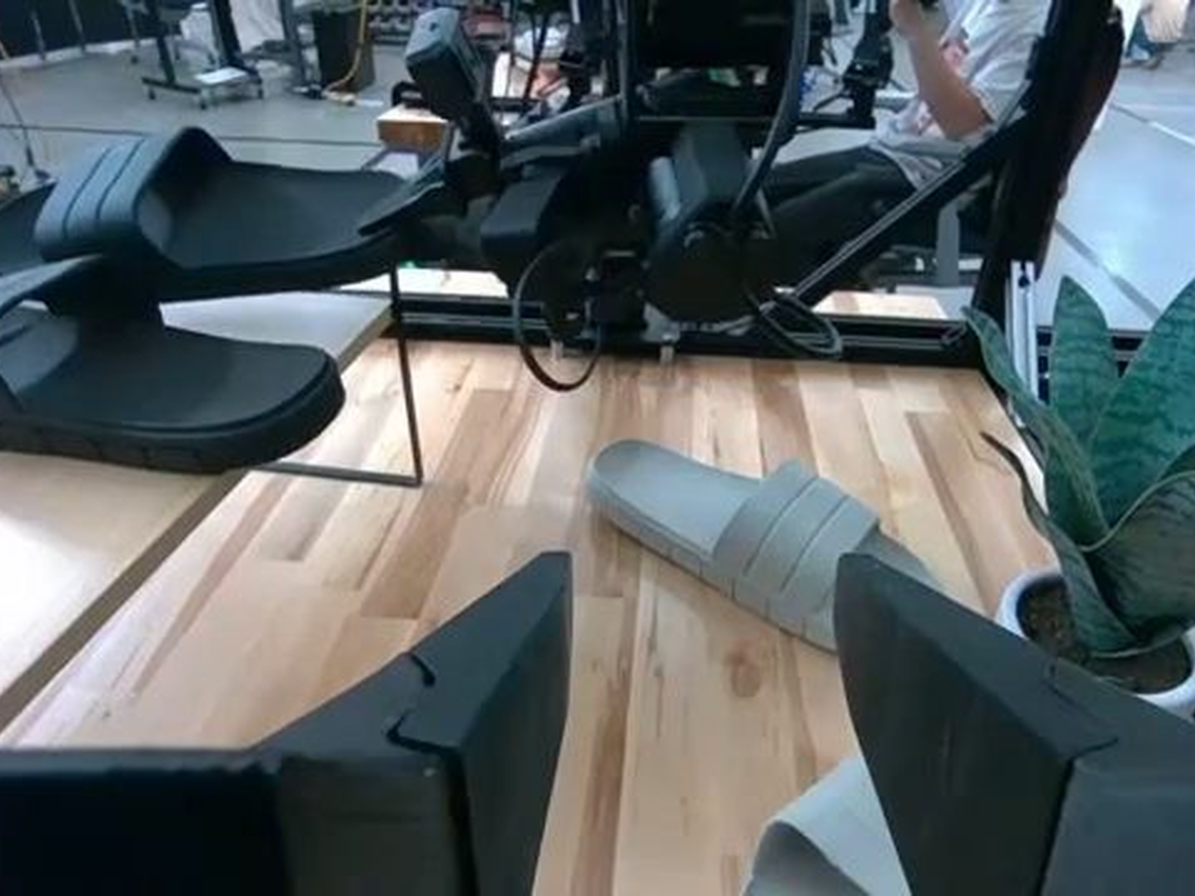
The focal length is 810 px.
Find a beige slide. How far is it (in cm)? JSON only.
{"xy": [758, 533], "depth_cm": 49.2}
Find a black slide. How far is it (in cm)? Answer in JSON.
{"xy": [88, 384], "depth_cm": 37.3}
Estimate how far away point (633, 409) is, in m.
0.717
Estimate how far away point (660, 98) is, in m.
0.402
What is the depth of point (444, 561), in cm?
54.2
